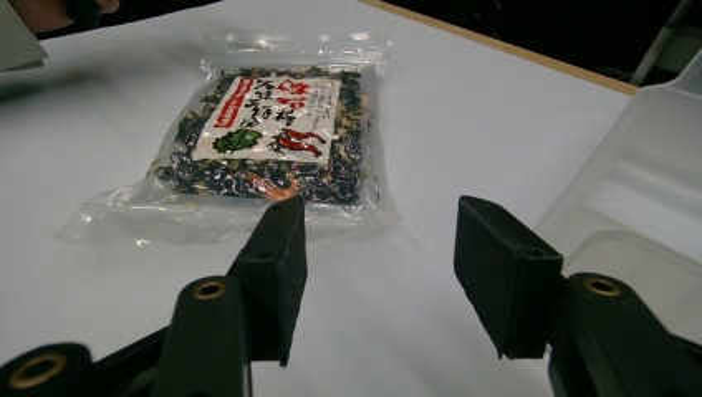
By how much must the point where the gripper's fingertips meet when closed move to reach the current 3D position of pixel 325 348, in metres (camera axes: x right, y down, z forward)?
(-0.021, 0.068, 0.067)

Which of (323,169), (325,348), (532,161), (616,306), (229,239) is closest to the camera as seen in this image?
(616,306)

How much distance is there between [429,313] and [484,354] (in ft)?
0.106

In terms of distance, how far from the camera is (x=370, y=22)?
0.488 m

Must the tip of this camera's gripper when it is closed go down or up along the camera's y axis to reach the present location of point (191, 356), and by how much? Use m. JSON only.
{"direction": "down", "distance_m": 0.017}

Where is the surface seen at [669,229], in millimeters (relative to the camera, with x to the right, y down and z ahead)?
(211, 20, 236)

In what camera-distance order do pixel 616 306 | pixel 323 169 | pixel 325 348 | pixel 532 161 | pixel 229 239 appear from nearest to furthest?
pixel 616 306, pixel 325 348, pixel 229 239, pixel 323 169, pixel 532 161

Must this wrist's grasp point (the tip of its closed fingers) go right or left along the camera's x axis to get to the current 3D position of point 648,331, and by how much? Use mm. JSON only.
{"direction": "right", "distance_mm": 38}

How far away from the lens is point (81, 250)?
0.218 m

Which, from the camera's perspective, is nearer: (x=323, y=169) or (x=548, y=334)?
(x=548, y=334)

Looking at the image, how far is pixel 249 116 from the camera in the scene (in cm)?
29.0

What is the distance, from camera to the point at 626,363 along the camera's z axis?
0.050 m

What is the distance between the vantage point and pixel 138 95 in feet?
1.142

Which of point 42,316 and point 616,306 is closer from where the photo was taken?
point 616,306

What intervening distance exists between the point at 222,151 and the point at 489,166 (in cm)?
20.1

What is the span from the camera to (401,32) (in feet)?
1.524

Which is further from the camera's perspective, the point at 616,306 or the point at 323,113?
the point at 323,113

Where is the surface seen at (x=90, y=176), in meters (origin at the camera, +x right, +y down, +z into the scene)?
(-0.194, -0.016, 0.266)

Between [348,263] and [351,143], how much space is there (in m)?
0.100

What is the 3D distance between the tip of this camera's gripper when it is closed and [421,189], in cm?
15.3

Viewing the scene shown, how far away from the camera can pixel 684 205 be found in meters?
0.249

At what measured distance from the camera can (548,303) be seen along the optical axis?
7.2 cm

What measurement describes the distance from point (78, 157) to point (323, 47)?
25.3cm

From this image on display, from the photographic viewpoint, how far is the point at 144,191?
0.797 ft

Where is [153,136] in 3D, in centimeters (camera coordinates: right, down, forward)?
(-16.6, -5.2, 30.1)

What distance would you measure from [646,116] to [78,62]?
1.781ft

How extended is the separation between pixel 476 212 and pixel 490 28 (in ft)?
6.363
